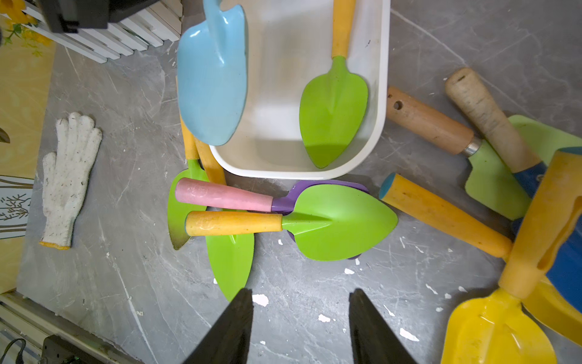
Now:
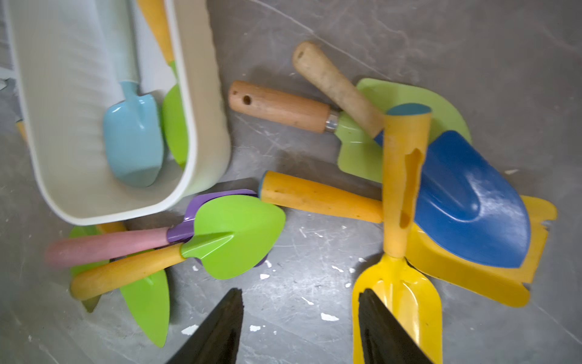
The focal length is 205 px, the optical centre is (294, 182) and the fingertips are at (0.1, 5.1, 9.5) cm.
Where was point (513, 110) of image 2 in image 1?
out of view
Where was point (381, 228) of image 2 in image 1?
[494, 263]
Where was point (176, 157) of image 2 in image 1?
[301, 137]
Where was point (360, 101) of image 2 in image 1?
[514, 134]
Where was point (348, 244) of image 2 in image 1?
[450, 269]
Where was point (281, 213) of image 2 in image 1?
[393, 217]
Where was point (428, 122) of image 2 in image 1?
out of view
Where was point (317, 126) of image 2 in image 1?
[456, 147]
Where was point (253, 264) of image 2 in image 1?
[348, 255]
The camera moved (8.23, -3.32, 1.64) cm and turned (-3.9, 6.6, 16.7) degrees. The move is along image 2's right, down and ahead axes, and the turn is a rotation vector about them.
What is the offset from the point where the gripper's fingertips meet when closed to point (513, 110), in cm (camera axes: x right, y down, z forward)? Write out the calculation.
In image 1: out of view, so can't triangulate
Depth ≈ 15.2 cm
Right of the camera ≈ 16.4 cm
Down from the camera ≈ -5.0 cm
From the fingertips = (right, down, depth) − fingertips = (16.4, -5.0, 15.2) − (0.1, 5.1, 9.5) = (16.3, -10.1, 5.7) cm
Between the fingers? no
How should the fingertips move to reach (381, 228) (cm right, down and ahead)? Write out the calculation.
In image 1: (494, 263)
Lens distortion: small
Without the rotation = (494, 263) rotated by (3.9, -6.6, -16.7) degrees = (461, 190)
Shift in x = 461 − 381 = 80 px
Pixels from centre = 461 − 294 = 167 px
Depth = (focal length × move right − pixels from centre × move ahead) ÷ shift = (205 × 8.23 − 167 × 1.64) ÷ 80 = (1687.15 − 273.88) ÷ 80 = 1413.27 ÷ 80 = 17.7 cm
Right of the camera ≈ 7.5 cm
Down from the camera ≈ 3.7 cm
From the fingertips = (right, down, depth) − fingertips = (7.5, 3.7, 17.7) − (0.1, 5.1, 9.5) = (7.4, -1.4, 8.2) cm
Between the fingers? no
